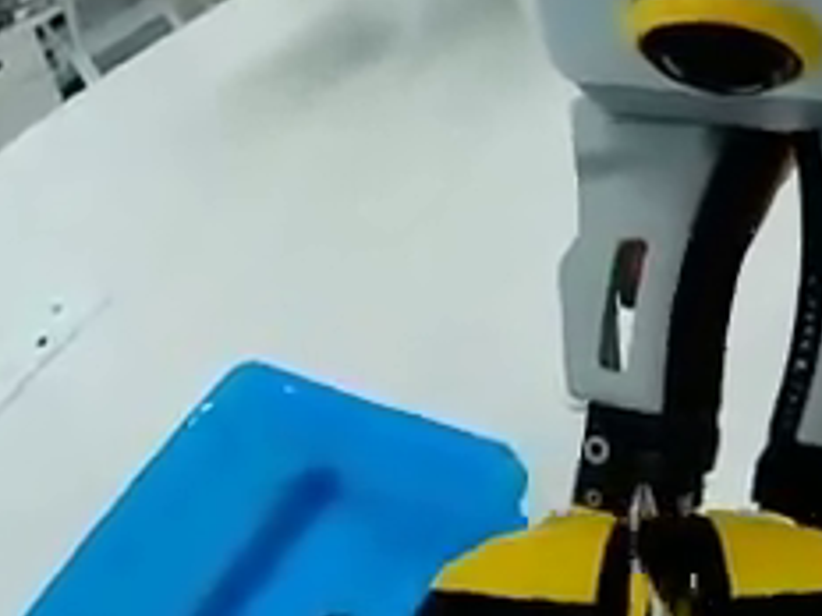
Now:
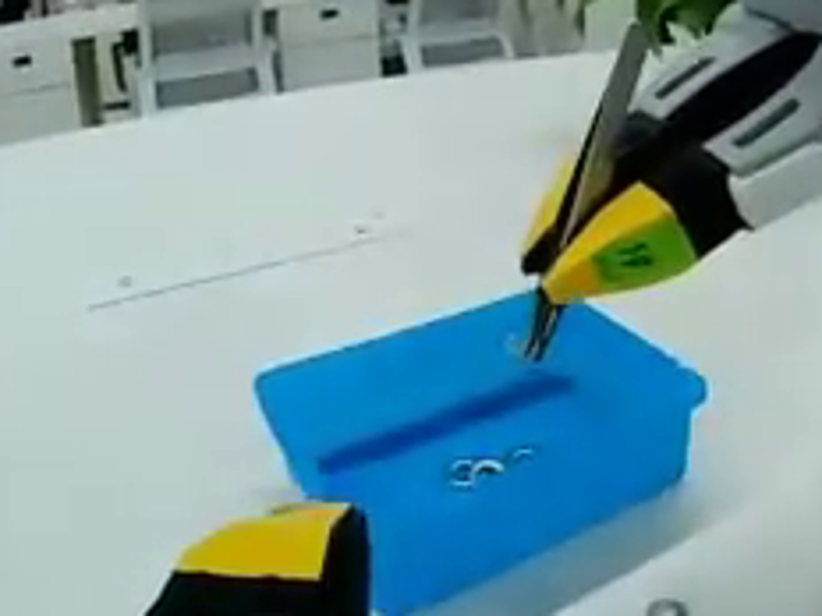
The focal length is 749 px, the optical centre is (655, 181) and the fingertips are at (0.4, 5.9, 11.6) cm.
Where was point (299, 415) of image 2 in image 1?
out of view
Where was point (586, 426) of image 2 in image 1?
[384, 547]
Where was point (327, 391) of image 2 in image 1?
out of view
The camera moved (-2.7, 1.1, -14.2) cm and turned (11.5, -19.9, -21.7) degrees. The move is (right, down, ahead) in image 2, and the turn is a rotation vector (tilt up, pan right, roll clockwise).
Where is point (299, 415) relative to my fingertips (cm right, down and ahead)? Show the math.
In image 1: out of view, so can't triangulate
Depth by eye ≈ 30.2 cm
Right of the camera ≈ -16.3 cm
Down from the camera ≈ 10.7 cm
Offset = (right, down, depth) - fingertips = (-16.3, 10.7, 30.2) - (0.4, 5.9, 11.6) = (-16.7, 4.8, 18.6) cm
Between the fingers? no
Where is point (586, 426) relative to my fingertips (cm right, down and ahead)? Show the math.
In image 1: (384, 547)
Lens distortion: noticeable, but triangulation still works here
Without the rotation = (384, 547) rotated by (-11.5, 19.9, 21.7) degrees = (493, 620)
Parallax in y = 620 - 426 = 194 px
Pixels from centre = 620 - 181 = 439 px
Depth = (focal length · move down - pixels from centre · move ahead) / parallax = (749 · 1.1 - 439 · (-14.2)) / 194 = (823.9 - (-6233.8)) / 194 = 7057.7 / 194 = 36.4 cm
Right of the camera ≈ -3.5 cm
Down from the camera ≈ 12.4 cm
Offset = (right, down, depth) - fingertips = (-3.5, 12.4, 36.4) - (0.4, 5.9, 11.6) = (-3.9, 6.5, 24.8) cm
Between the fingers? no
